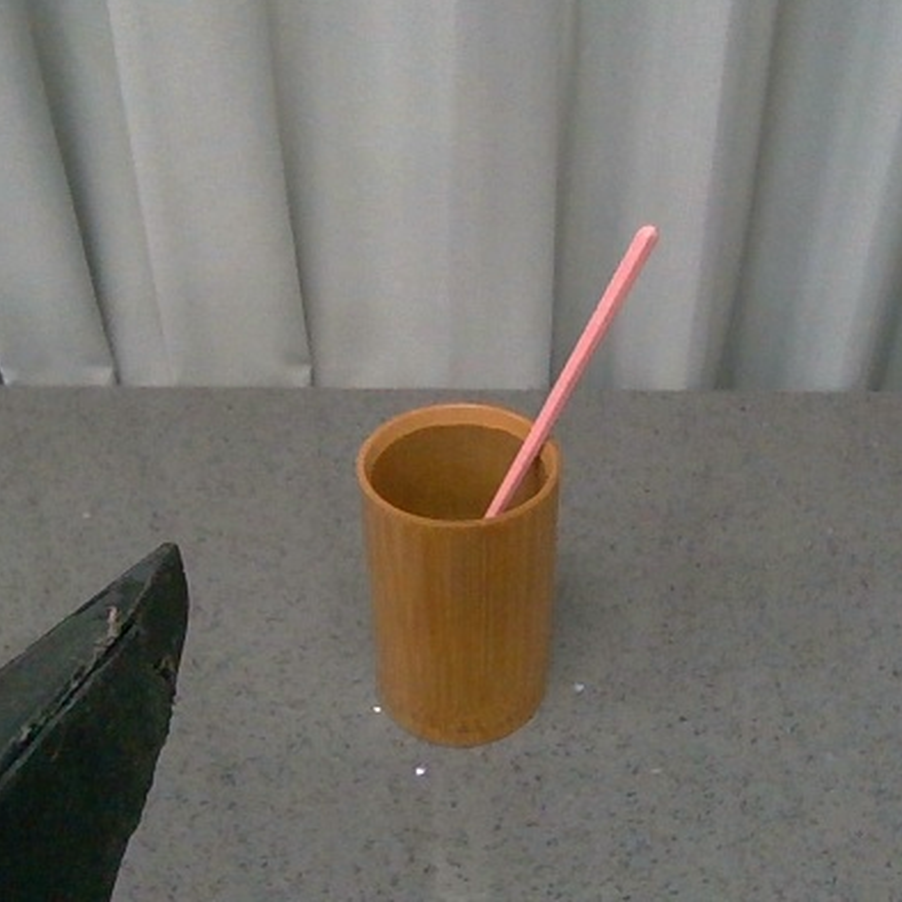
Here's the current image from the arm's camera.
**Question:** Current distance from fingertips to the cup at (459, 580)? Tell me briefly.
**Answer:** My estimate: 10.0 inches.

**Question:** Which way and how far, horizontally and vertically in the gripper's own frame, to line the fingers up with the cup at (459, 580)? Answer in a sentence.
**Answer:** The in-plane displacement from the gripper axis to the cup at (459, 580) amounts to 0.5 inches to the left and 6.9 inches down.

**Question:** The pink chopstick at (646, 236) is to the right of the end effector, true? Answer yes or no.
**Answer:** Yes

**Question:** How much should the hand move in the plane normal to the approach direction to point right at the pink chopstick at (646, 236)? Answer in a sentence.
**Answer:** Go 2.4 inches to the right and 2.6 inches down.

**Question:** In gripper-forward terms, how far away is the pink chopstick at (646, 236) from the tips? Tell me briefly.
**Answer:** Roughly 10.2 inches.

